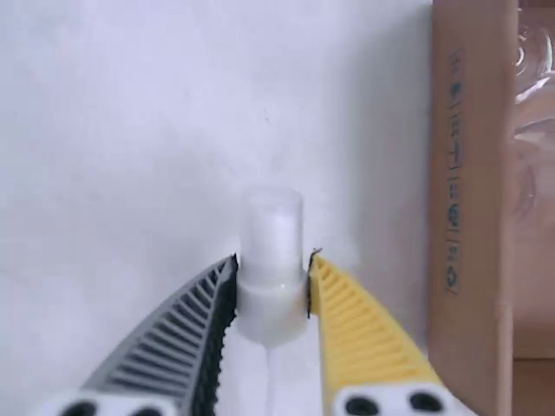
What is the distance between the camera and the surface at 252,192 (centimeters)?
Answer: 16.4 centimeters
What is the distance between the camera and the surface at 354,113 (centimeters)?
Answer: 16.3 centimeters
What is the distance between the camera and the surface at 58,186 (centimeters)?
Answer: 16.6 centimeters
What is the distance between the camera and the surface at 410,26 (centimeters)?
Answer: 16.2 centimeters
What is the distance between the camera and the surface at 388,155 (centimeters)?
Answer: 16.3 centimeters
What is the distance between the camera and the surface at 357,377 (centimeters)?
Answer: 8.4 centimeters
I want to know how far the surface at 264,102 is from the camera. Report lengths in centimeters.
Answer: 16.4 centimeters
How far from the surface at 388,155 is the surface at 264,102 (centimeters)?
Answer: 5.6 centimeters
